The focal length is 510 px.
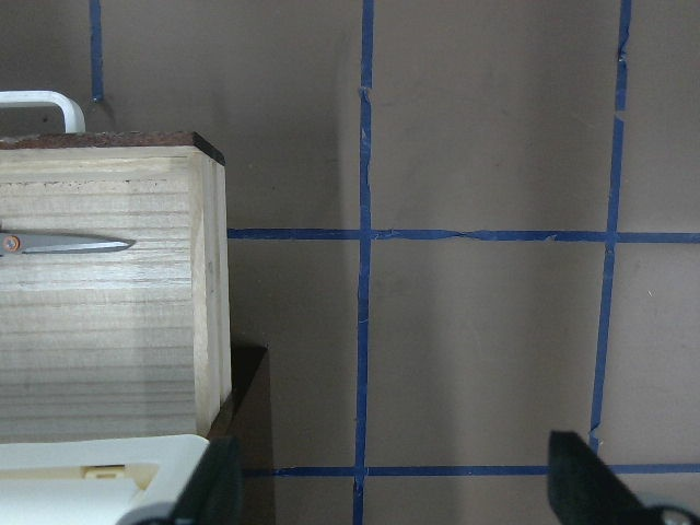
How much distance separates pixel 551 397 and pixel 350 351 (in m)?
0.209

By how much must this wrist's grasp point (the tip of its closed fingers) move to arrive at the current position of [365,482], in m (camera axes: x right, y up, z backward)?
(-0.002, -0.167, -0.354)

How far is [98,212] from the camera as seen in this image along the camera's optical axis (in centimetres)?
35.9

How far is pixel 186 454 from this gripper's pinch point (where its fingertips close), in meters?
0.147

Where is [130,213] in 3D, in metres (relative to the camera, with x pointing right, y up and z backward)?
(-0.161, 0.032, -0.360)

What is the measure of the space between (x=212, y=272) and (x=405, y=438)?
287 millimetres

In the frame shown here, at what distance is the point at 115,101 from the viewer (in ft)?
1.504

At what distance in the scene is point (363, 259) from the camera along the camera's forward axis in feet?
1.591

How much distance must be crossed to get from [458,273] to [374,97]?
0.605 ft

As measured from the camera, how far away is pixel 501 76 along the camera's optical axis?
468 mm

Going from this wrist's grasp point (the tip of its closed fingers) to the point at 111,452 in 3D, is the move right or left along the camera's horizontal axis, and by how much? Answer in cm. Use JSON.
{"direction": "left", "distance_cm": 14.0}

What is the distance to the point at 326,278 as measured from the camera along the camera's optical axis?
1.594 feet

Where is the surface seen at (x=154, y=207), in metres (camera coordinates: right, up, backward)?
(-0.144, 0.037, -0.360)

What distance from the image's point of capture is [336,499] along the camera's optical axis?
514mm

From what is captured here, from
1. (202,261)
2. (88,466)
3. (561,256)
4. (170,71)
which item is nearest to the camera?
(88,466)

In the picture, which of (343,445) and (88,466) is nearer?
(88,466)

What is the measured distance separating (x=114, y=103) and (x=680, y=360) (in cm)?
60.2

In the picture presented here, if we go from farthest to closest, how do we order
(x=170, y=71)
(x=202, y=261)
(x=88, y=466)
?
(x=170, y=71) → (x=202, y=261) → (x=88, y=466)

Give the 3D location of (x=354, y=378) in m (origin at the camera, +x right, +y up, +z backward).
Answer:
(-0.002, -0.118, -0.499)

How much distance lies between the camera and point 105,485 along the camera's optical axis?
237mm

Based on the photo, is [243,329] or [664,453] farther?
[664,453]

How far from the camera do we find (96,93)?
1.499 ft

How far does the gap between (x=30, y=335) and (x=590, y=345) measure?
48.9cm

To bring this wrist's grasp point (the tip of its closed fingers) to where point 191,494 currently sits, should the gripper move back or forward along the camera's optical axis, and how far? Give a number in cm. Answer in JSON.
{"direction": "back", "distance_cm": 4.6}

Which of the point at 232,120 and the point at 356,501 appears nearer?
the point at 232,120

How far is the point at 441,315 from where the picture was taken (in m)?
0.495

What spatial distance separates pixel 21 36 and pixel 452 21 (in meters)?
0.387
